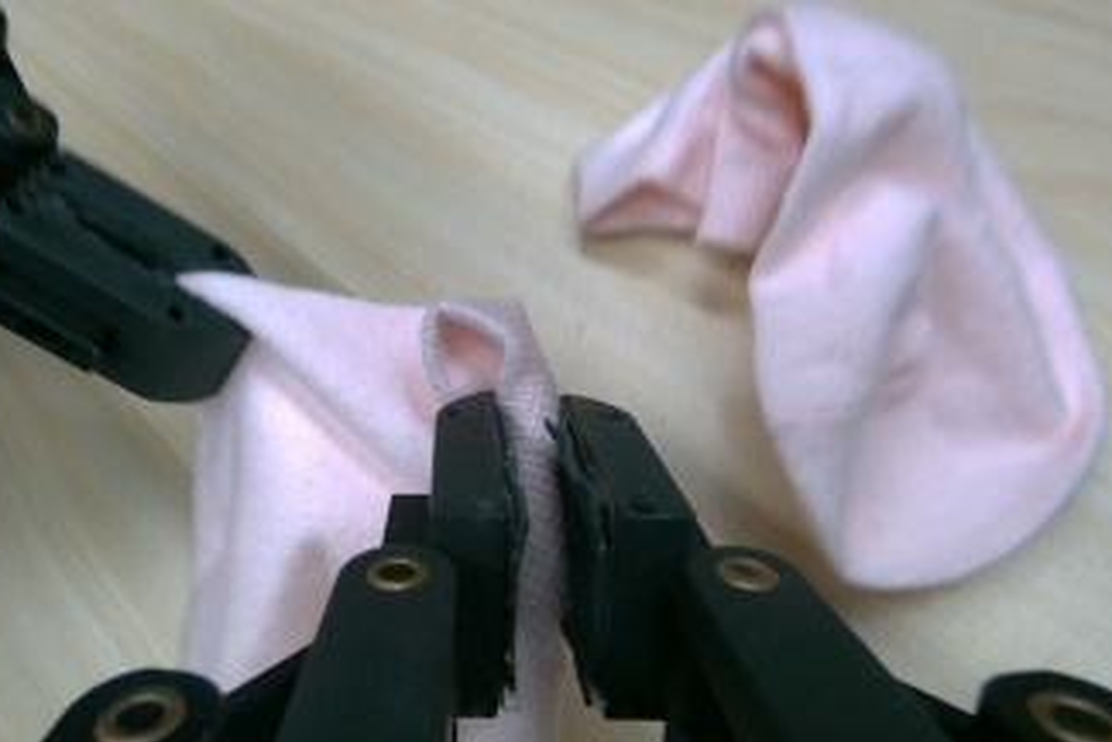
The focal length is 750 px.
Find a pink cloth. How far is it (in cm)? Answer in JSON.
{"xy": [808, 156], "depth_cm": 12.4}
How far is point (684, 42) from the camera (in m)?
0.20
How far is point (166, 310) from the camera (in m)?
0.12
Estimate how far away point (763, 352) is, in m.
0.13
